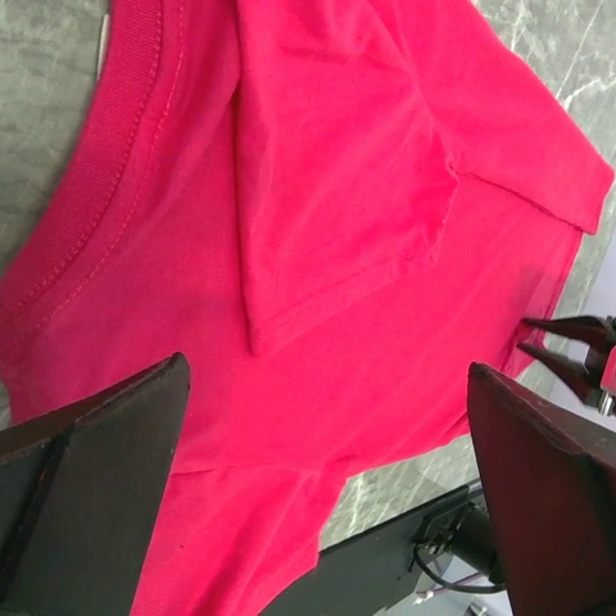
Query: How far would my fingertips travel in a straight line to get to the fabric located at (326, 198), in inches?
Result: 5.5 in
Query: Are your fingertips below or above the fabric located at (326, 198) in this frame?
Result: below
